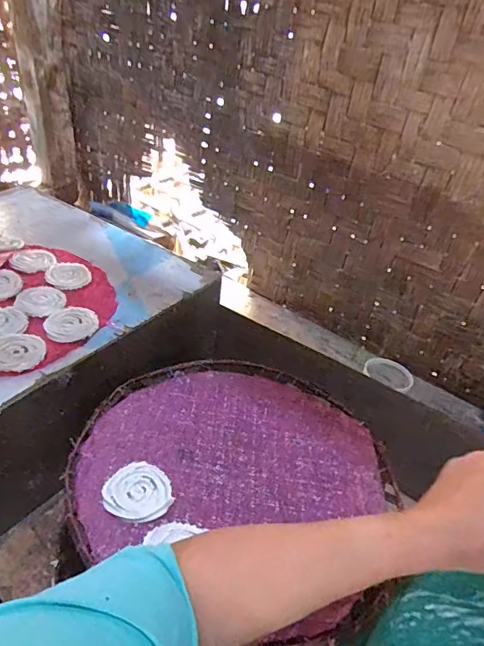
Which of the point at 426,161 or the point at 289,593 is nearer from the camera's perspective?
the point at 289,593

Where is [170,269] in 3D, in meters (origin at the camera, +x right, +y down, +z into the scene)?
(-0.132, -0.094, 0.845)

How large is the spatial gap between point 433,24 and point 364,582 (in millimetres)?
685

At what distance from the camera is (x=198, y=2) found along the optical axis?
882mm

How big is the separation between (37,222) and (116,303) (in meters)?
0.363

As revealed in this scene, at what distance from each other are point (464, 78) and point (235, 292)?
551 millimetres

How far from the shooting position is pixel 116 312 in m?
0.729

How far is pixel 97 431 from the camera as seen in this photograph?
22.31 inches

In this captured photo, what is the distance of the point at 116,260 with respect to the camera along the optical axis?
0.876m

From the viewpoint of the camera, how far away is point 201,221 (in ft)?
4.416

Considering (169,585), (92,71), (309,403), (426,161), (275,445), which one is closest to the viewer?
(169,585)

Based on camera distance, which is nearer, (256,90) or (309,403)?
(309,403)

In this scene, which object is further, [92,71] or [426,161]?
[92,71]

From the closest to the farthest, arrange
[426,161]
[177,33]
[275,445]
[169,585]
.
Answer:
[169,585], [275,445], [426,161], [177,33]

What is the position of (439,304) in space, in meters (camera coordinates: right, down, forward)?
(0.327, -0.028, 0.841)

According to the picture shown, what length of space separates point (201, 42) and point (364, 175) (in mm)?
412

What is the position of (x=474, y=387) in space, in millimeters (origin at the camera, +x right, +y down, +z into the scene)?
(403, 117, 878)

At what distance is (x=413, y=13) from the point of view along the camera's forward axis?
0.683 m

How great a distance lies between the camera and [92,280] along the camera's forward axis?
80.6 centimetres

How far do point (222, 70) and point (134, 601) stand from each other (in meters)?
0.910

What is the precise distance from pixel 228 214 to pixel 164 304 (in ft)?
1.239

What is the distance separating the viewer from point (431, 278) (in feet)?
2.718

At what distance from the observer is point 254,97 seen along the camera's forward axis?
901mm
